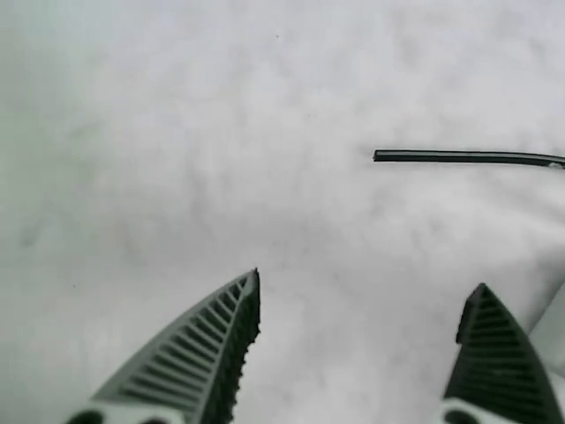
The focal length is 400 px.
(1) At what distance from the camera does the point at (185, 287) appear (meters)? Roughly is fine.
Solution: ~0.18 meters
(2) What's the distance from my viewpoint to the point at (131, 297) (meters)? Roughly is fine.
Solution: ~0.18 meters
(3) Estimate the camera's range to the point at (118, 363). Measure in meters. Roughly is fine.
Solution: ~0.18 meters
